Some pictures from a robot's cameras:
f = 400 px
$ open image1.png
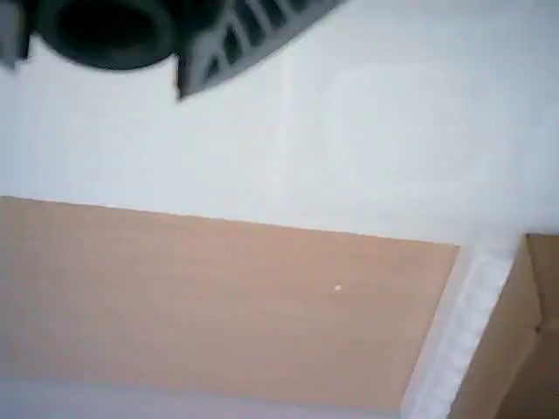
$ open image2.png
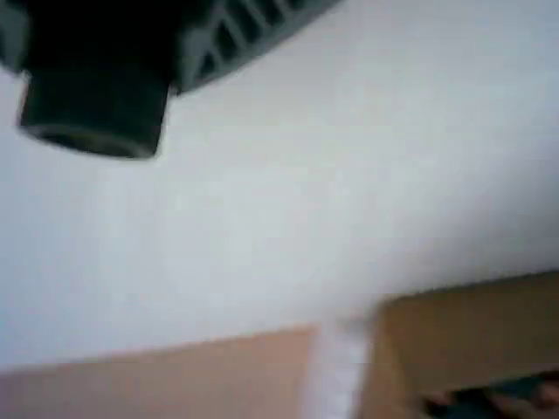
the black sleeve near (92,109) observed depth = 0.07 m
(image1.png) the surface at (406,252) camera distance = 0.23 m
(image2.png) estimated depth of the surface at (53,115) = 0.07 m
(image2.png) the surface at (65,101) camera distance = 0.07 m
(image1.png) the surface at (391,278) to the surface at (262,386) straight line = 0.13 m
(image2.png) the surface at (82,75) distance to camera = 0.07 m
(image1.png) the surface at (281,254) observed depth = 0.24 m
